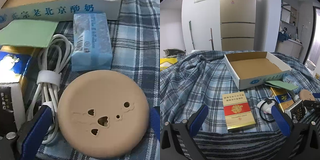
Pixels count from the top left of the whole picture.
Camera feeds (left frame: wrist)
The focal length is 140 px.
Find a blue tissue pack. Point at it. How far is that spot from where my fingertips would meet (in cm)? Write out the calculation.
Where the fingertips would meet: at (100, 107), depth ≈ 12.9 cm
Blue tissue pack: at (91, 42), depth ≈ 13.7 cm
Forward = object depth - fingertip depth = 13.7 - 12.9 = 0.8 cm
Right of the fingertips ≈ -0.9 cm
Down from the fingertips ≈ -6.3 cm
Total distance = sqrt(forward^2 + right^2 + down^2) = sqrt(0.8^2 + (-0.9)^2 + (-6.3)^2) = 6.4 cm
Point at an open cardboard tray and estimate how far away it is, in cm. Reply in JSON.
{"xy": [46, 10], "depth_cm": 17.1}
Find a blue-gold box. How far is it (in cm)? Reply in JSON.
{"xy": [9, 63], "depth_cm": 13.5}
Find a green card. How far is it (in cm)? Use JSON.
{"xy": [23, 36], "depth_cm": 12.9}
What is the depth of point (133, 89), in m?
0.114
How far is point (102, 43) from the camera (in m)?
0.141
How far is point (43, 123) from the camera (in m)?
0.089
